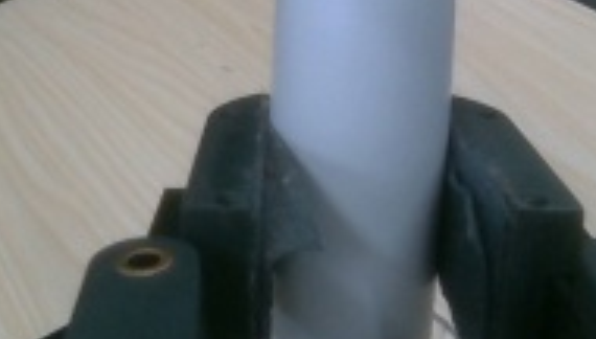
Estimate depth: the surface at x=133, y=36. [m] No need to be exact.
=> 0.46
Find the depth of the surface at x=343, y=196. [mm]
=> 88
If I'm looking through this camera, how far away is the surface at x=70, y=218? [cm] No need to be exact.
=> 36
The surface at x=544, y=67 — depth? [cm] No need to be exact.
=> 40
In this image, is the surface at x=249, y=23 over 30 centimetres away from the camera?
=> yes
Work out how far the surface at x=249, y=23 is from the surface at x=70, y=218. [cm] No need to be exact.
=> 18
